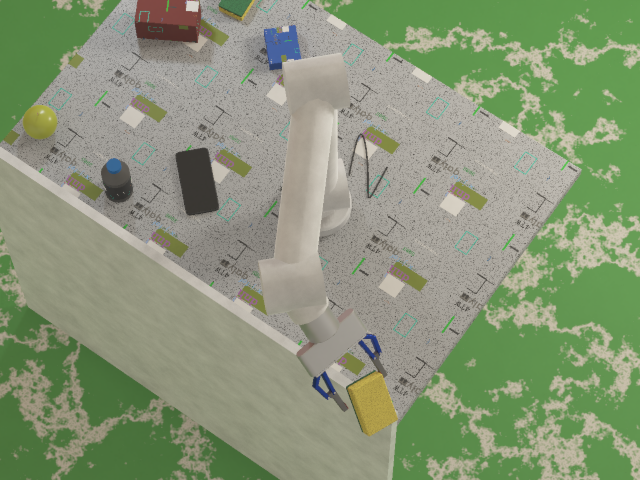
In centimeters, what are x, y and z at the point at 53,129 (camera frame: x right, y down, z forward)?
(-56.3, -23.3, 462.1)

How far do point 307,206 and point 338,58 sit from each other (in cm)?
28.4

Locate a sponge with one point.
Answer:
(371, 403)

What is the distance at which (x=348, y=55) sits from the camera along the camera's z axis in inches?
186.26

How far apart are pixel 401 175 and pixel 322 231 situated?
0.220 metres

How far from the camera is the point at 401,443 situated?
17.263 feet

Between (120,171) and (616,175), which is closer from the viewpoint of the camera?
(120,171)

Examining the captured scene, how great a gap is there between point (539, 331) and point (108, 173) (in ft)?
4.442

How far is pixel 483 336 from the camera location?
5369 mm

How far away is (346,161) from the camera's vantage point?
4.631 metres

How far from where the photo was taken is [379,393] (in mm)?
4205

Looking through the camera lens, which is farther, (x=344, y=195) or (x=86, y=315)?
(x=86, y=315)

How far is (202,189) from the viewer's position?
4.598 m

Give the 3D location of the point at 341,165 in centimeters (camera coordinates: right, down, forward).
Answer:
(4.4, -15.2, 446.5)

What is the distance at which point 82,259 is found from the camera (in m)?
4.738

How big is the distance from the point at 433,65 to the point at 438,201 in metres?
1.133

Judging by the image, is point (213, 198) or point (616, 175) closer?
point (213, 198)

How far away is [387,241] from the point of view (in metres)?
4.559
